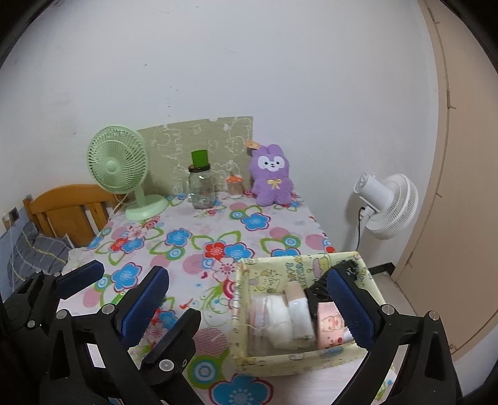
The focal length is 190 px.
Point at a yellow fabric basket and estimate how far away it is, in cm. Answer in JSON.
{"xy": [280, 363], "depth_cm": 14.3}
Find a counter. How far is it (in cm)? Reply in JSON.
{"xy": [199, 231], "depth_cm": 52.2}
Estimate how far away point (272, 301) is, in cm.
26.7
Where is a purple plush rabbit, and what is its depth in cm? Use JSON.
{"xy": [272, 176], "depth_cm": 61.3}
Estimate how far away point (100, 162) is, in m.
0.419
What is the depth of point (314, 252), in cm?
42.8
